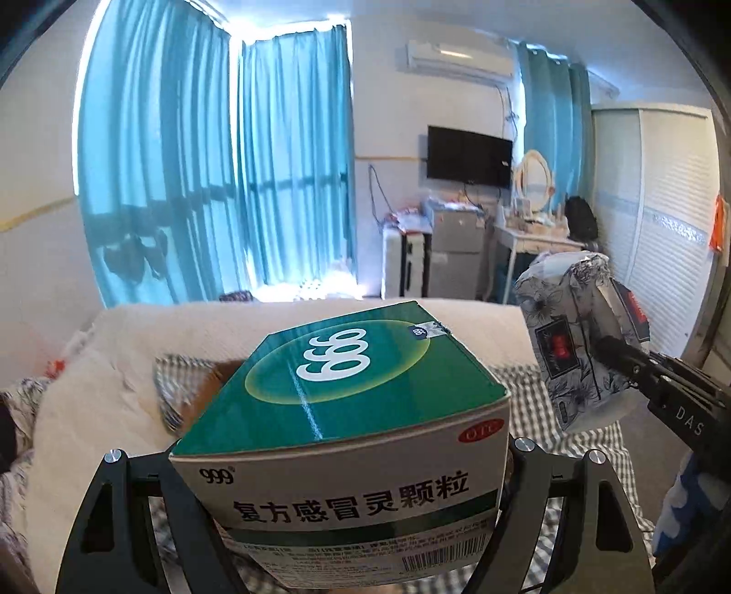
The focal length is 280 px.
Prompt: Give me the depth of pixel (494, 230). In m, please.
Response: Approximately 1.987 m.

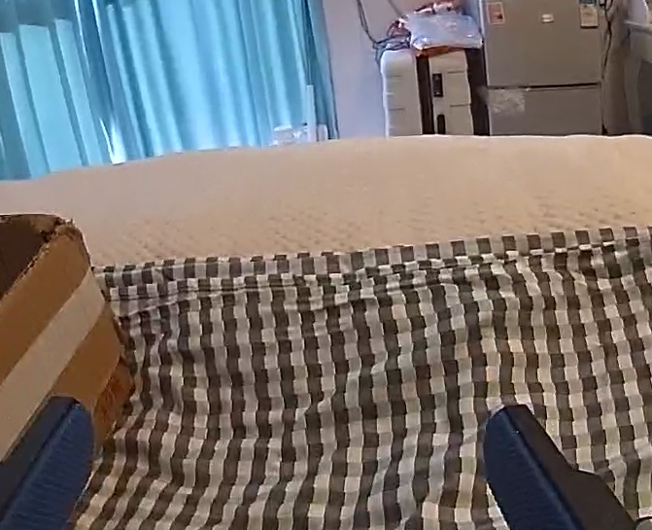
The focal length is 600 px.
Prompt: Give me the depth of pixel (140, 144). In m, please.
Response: Approximately 2.364 m.

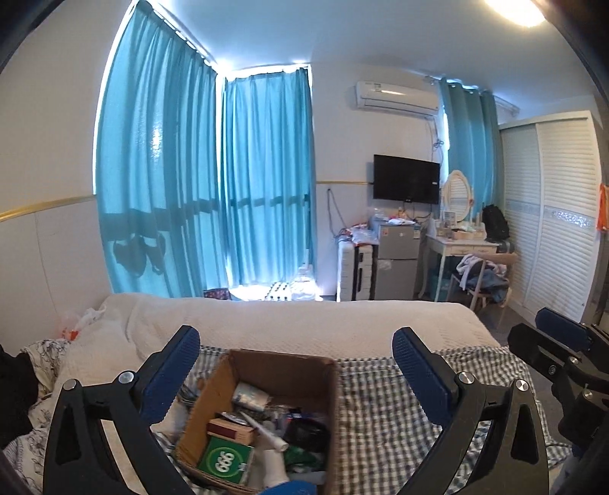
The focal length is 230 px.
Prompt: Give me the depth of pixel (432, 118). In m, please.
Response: Approximately 1.773 m.

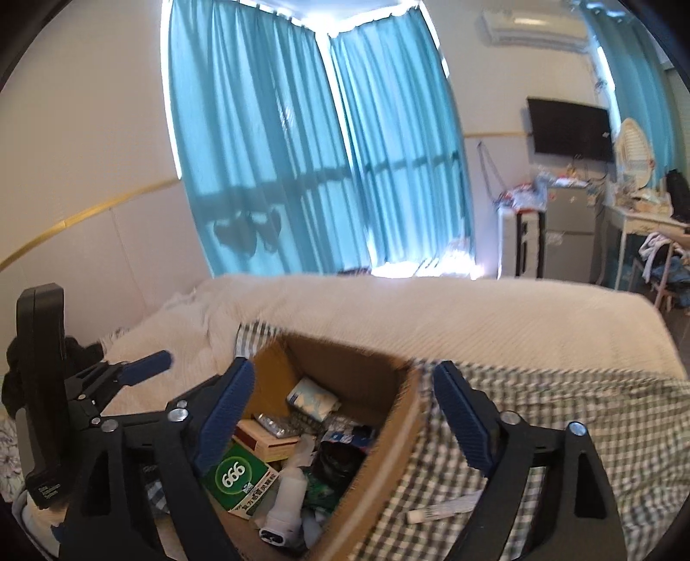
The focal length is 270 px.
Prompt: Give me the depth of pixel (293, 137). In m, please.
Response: Approximately 1.389 m.

